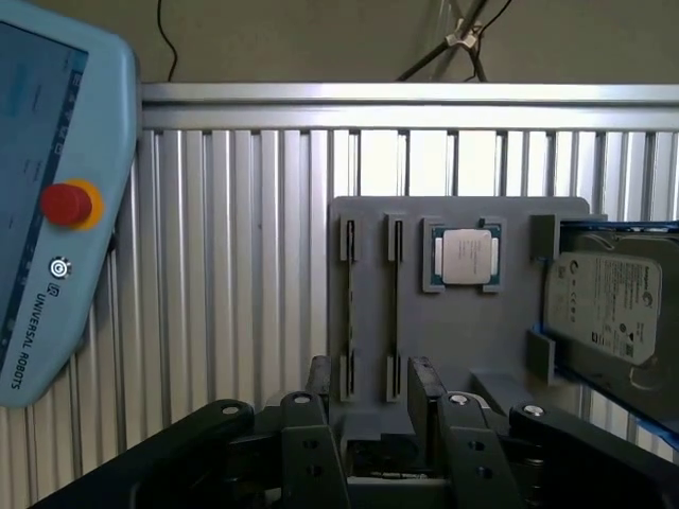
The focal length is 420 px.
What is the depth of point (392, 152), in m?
0.340
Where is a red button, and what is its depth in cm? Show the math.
Location: (65, 202)
Endpoints: (66, 183), (66, 225)
Size in the image = 225 - 183 = 42 px
Physical size ~ 2.9 cm
Depth = focal length * physical size / size in the image = 420 * 2.9 / 42 = 29.0 cm
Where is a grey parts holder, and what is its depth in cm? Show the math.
Location: (385, 320)
Endpoints: (329, 318), (539, 318)
Size in the image = 539 - 329 = 210 px
Physical size ~ 17.2 cm
Depth = focal length * physical size / size in the image = 420 * 17.2 / 210 = 34.4 cm
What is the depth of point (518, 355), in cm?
34.2
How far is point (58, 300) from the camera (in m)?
0.312
